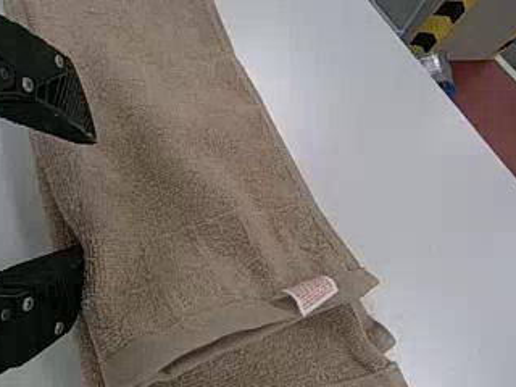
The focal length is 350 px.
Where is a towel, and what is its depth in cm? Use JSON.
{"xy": [181, 200], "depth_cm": 22.5}
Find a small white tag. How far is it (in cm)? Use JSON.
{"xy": [316, 289], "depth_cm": 19.9}
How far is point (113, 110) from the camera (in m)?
0.250
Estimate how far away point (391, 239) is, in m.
0.270
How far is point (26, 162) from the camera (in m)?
0.224
